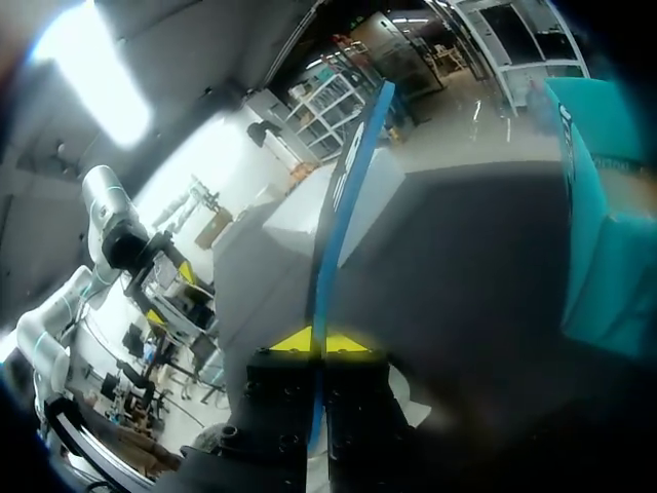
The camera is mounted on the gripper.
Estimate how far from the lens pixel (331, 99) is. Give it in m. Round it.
Looks like 3.1 m.
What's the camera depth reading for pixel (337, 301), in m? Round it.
0.4 m.
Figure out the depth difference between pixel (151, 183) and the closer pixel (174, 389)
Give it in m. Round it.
0.8 m.
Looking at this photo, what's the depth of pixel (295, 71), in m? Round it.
Around 3.7 m.
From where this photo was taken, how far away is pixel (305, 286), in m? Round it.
0.5 m.
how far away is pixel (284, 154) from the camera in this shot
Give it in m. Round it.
4.6 m.
